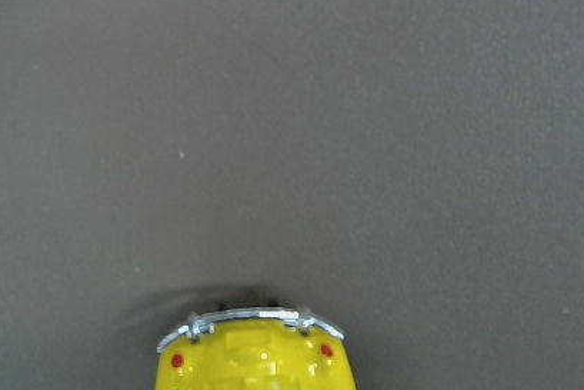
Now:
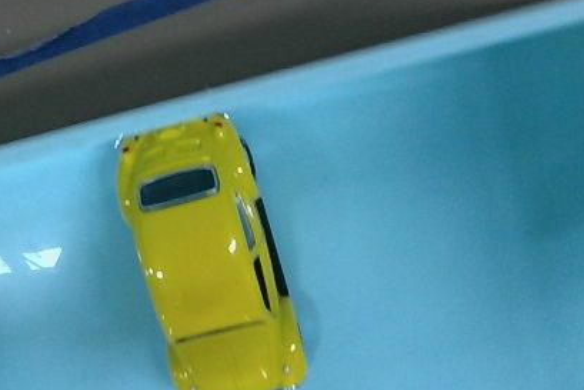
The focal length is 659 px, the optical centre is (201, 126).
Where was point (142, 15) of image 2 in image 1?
out of view
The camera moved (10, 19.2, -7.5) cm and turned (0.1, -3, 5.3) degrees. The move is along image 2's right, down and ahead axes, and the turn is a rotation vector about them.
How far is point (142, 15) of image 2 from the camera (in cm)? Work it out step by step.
Same point in image 1: out of view, so can't triangulate
Estimated depth ≈ 24.9 cm
